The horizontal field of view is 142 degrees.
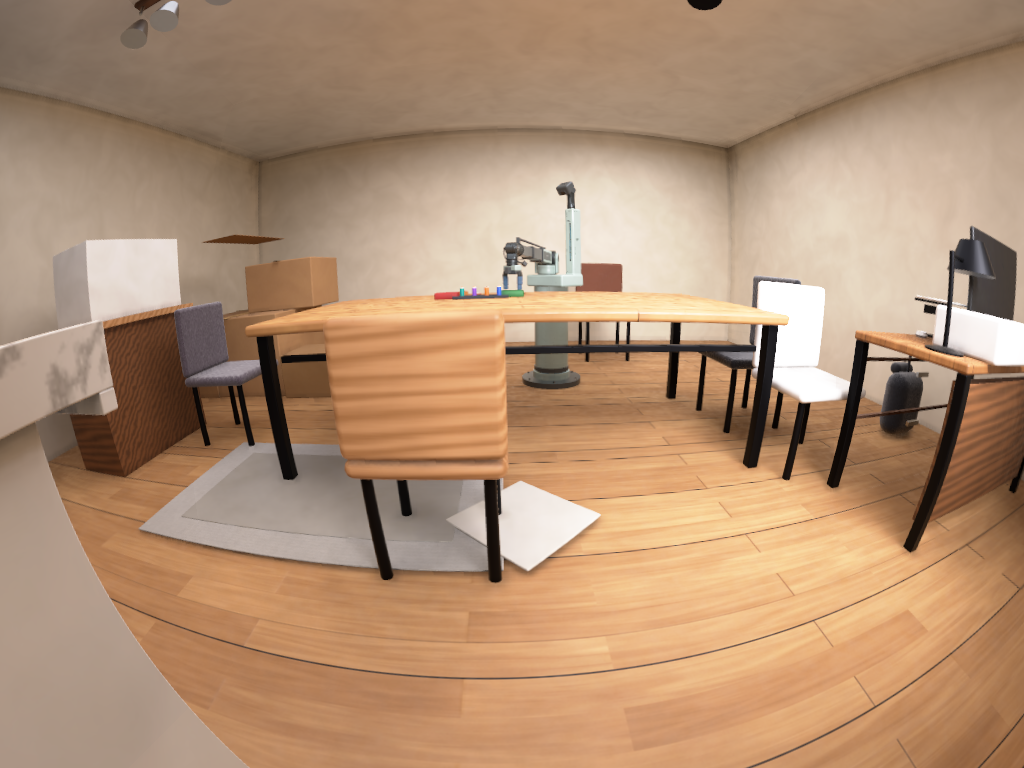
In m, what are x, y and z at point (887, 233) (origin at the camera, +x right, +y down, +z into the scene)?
(3.063, -1.227, 2.214)

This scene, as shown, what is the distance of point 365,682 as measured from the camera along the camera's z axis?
2.572 feet

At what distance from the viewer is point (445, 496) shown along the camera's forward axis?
1.65 metres

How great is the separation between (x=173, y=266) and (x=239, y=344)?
3.414 feet

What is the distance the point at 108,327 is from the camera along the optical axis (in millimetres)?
1485

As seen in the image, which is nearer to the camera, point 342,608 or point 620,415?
point 342,608

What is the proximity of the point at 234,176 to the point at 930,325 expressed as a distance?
23.726 feet

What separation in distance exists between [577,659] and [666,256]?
5045 mm

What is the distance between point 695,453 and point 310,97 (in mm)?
4283

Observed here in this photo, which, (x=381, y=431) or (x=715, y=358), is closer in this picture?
(x=381, y=431)

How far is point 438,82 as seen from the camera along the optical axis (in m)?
3.04

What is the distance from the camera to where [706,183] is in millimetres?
4660

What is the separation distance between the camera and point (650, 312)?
153.1cm

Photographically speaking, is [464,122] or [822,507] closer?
[822,507]

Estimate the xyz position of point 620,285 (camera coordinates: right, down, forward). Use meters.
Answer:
(1.168, -1.061, 4.258)

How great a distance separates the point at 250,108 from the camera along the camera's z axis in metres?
2.78

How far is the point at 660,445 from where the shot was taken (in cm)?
211.0

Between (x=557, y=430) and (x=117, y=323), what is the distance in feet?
8.83

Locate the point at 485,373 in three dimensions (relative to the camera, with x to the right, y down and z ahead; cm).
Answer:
(-6.2, -2.5, 96.3)

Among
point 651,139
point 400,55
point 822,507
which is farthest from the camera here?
point 651,139

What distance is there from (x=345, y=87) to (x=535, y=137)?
8.095 ft

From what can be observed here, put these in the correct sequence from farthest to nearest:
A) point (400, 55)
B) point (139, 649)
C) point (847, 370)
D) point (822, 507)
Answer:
point (847, 370) → point (400, 55) → point (822, 507) → point (139, 649)

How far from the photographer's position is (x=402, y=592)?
1120 millimetres
